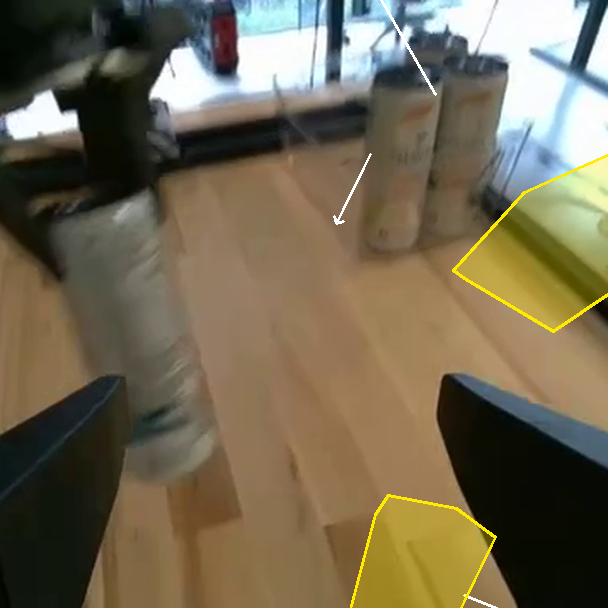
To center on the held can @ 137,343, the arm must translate left.
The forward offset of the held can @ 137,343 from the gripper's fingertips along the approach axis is 0.160 meters.
